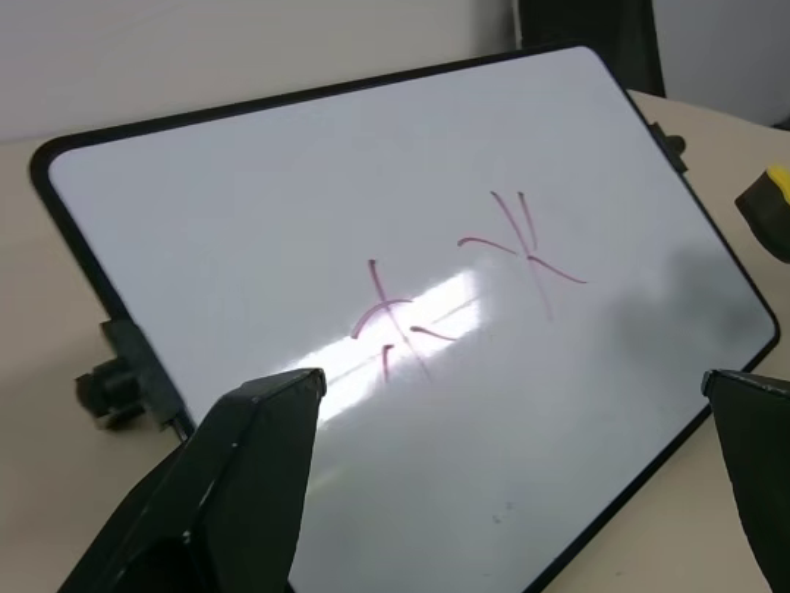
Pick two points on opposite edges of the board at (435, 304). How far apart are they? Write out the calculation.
True size ≈ 19.5 cm
Endpoints: (298, 92), (587, 538)
Size in the image = √((587 - 298)² + (538 - 92)²) = 531 px
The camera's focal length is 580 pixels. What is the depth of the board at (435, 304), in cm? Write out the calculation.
Depth = focal length × true size / size in the image = 580 × 19.5 / 531 = 21.3 cm
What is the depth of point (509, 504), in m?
0.20
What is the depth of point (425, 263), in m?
0.21
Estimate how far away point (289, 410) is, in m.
0.09
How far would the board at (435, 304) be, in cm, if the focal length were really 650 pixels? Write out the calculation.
Depth = focal length × true size / size in the image = 650 × 19.5 / 531 = 23.9 cm
